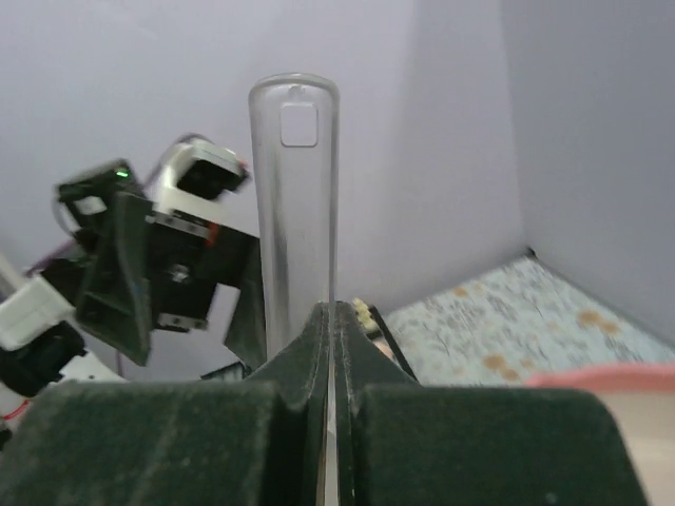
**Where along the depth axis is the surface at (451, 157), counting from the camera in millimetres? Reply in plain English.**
Somewhere near 875 millimetres.

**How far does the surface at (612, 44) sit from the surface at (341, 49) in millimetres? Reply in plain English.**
Around 421 millimetres, point to point.

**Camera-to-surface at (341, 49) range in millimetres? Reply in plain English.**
I'd say 734 millimetres.

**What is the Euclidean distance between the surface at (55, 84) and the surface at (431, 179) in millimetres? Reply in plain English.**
Around 700 millimetres.

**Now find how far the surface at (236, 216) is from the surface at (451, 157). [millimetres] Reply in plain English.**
approx 463 millimetres

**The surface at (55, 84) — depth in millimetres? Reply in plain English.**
653 millimetres.

